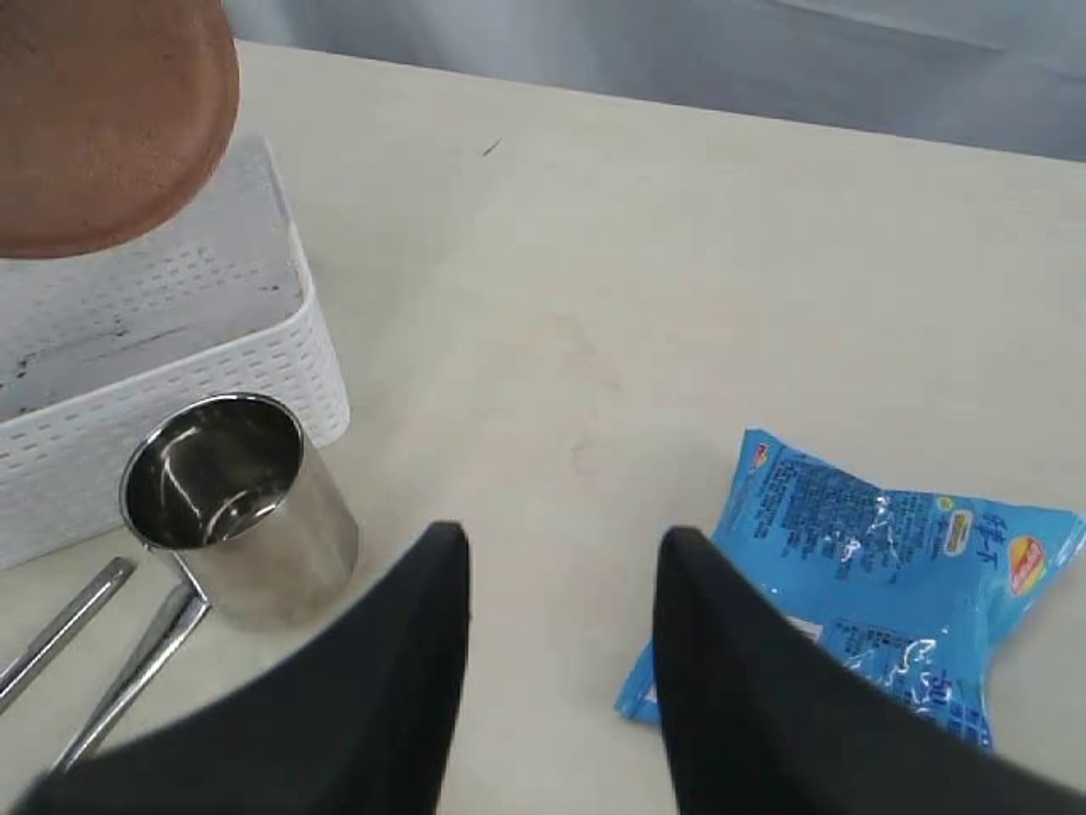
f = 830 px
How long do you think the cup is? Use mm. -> Approx. 97 millimeters.
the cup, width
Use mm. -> Approx. 64 millimeters.
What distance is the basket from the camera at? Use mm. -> Approx. 459 millimeters.
